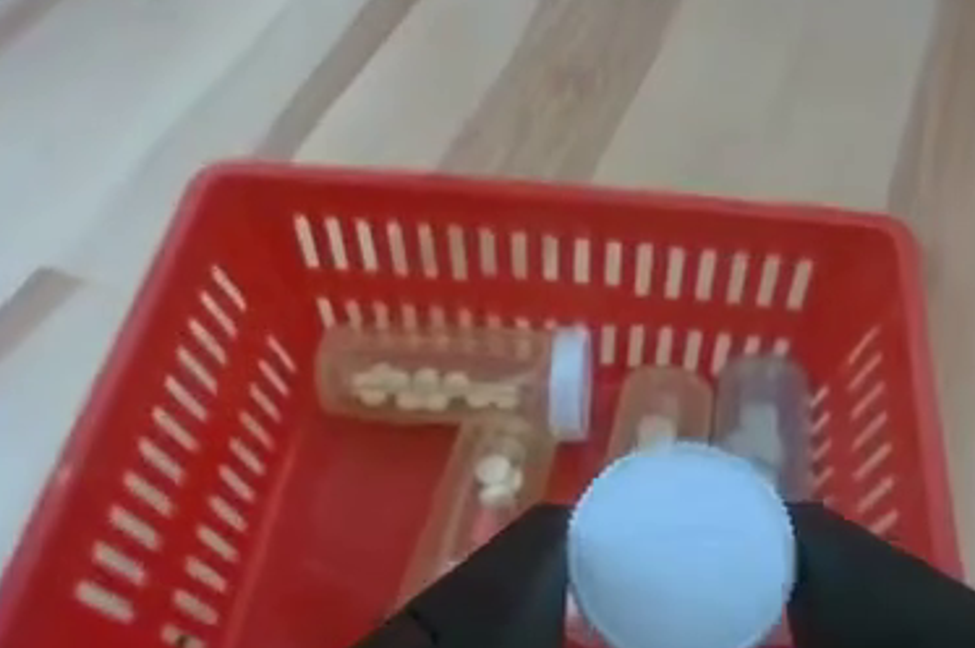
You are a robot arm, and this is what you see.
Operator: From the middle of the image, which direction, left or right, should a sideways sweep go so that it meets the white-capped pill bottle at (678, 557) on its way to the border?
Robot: Right
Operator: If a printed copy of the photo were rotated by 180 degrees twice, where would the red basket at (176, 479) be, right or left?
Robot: Left
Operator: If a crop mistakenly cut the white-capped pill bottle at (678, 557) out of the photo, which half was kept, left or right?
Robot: Left
